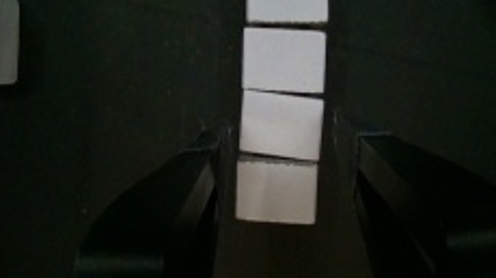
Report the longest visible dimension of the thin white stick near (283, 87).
About 3.7 cm, I think.
